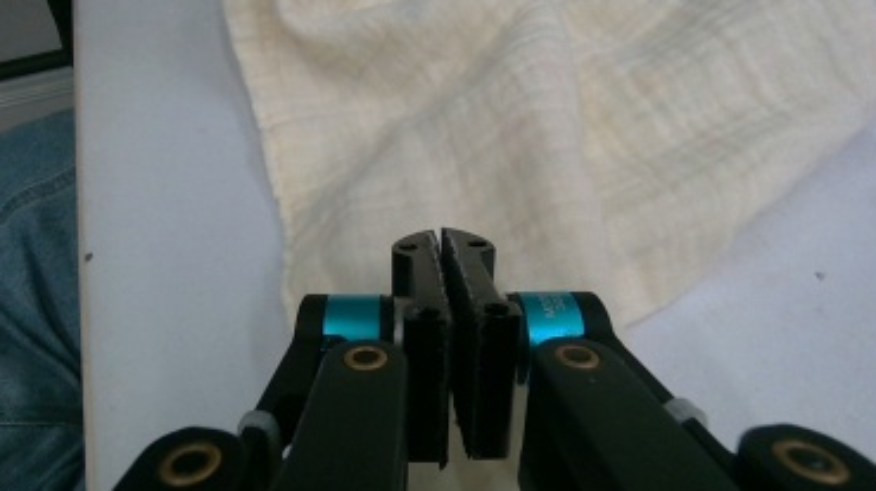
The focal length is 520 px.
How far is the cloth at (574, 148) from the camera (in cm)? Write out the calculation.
Physical size ≈ 17.6 cm
Edge pixels: (264, 148), (836, 148)
Apparent size = 836 - 264 = 572 px
Depth = focal length * physical size / apparent size = 520 * 17.6 / 572 = 16.0 cm
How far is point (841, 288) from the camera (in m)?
0.139
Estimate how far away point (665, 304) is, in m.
0.140
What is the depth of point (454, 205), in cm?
15.3
